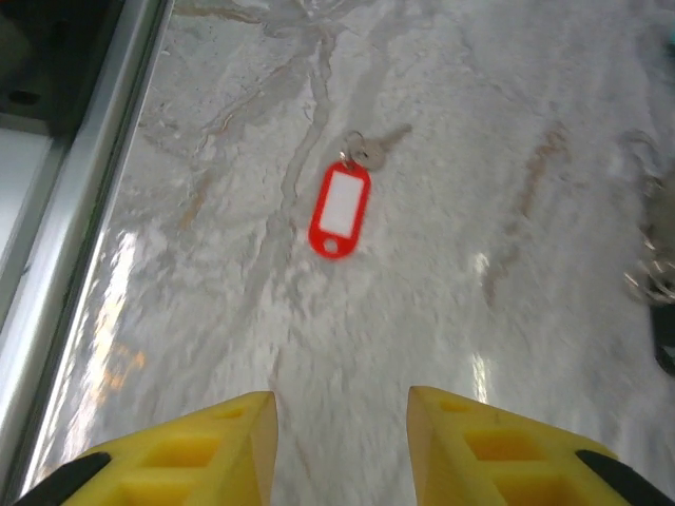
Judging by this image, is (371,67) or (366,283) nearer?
(366,283)

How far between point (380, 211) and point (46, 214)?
0.137 meters

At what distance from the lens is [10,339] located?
0.144 meters

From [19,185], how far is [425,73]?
200mm

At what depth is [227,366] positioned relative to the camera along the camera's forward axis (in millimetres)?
155

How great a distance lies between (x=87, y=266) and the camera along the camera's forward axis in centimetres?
15.7

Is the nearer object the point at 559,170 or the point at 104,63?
the point at 104,63

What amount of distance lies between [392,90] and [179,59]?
10.7 cm

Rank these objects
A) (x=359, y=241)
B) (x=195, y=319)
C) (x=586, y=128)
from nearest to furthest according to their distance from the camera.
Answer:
1. (x=195, y=319)
2. (x=359, y=241)
3. (x=586, y=128)

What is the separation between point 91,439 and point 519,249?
0.195 m

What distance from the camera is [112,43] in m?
0.189

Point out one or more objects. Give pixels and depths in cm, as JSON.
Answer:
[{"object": "red-tagged key", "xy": [340, 209], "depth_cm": 18.6}]

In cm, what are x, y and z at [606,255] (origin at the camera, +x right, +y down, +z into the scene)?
(13.9, 0.1, 21.1)

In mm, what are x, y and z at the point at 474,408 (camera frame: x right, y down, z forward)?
(26, 30, 79)

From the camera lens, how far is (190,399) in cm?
14.9

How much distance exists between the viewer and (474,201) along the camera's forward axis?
8.05 inches

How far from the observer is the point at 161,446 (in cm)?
6.9

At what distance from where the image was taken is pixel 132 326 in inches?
6.00
